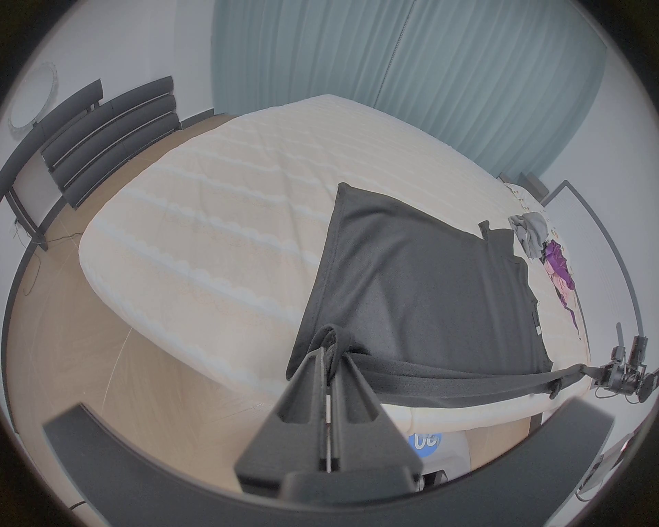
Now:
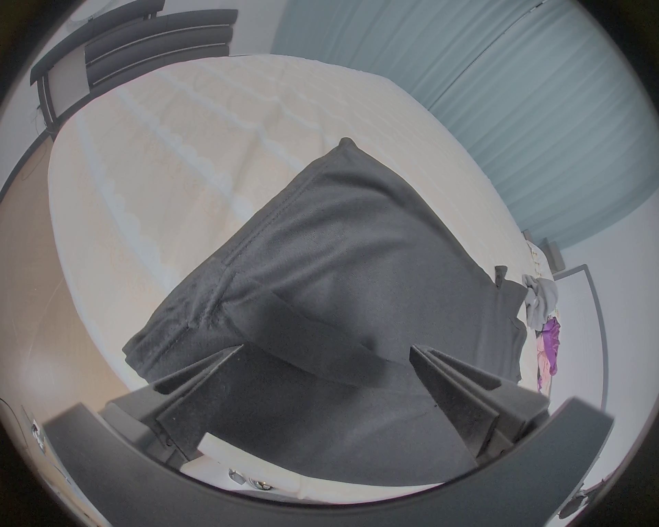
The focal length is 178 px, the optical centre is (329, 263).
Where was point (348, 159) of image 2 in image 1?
[352, 200]
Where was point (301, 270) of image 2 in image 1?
[361, 280]
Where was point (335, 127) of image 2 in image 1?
[327, 174]
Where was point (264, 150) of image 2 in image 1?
[299, 214]
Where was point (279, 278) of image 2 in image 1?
[353, 289]
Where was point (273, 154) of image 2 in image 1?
[306, 215]
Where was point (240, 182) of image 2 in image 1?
[300, 242]
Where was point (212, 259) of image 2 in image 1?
[313, 293]
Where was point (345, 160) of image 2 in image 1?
[351, 202]
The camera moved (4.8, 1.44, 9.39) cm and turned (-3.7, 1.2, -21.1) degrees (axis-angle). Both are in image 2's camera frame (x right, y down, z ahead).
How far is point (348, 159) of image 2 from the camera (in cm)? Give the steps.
Same point in image 1: (352, 200)
Lens distortion: too large to triangulate
Depth ~ 18.6 cm
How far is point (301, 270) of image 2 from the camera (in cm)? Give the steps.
Same point in image 1: (361, 280)
Lens distortion: small
With the camera's turn undone = (361, 280) rotated by (3.7, -1.2, 21.1) degrees = (351, 278)
Disparity in x = 351 - 301 = 50 px
Pixels from centre = 351 - 329 = 22 px
Depth = (focal length * move right - pixels from centre * move ahead) / disparity = (178 * 4.8 - 22 * 9.39) / 50 = (854.4 - 206.58) / 50 = 647.82 / 50 = 13.0 cm
